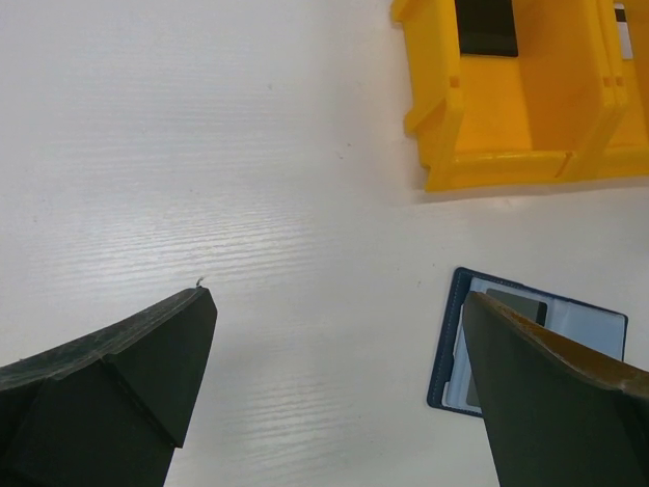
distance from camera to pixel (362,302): 31.6 centimeters
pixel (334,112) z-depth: 32.9 centimeters
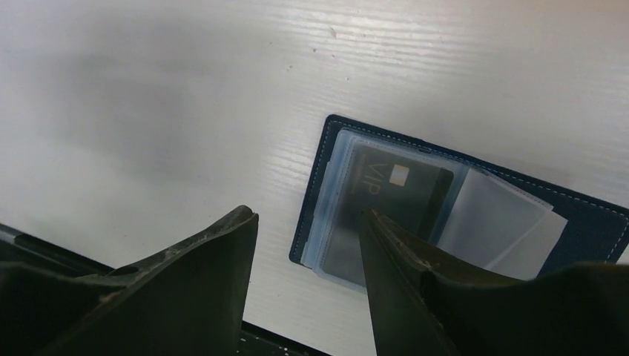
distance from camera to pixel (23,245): 30.7 centimeters
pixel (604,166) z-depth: 16.1 centimeters
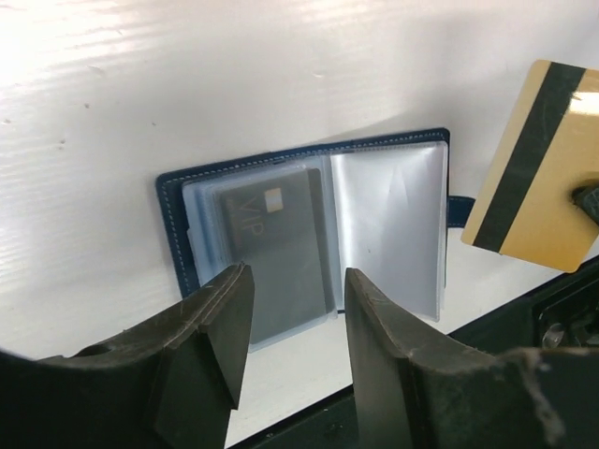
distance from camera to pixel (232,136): 19.3 centimeters
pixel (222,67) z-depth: 18.3 centimeters
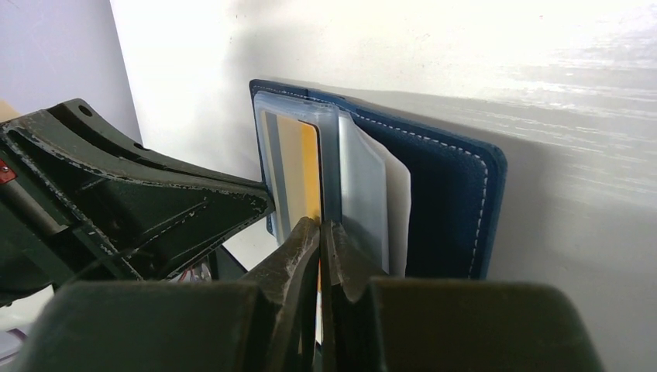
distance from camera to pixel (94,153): 15.9 centimeters
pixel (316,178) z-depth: 15.1 centimeters
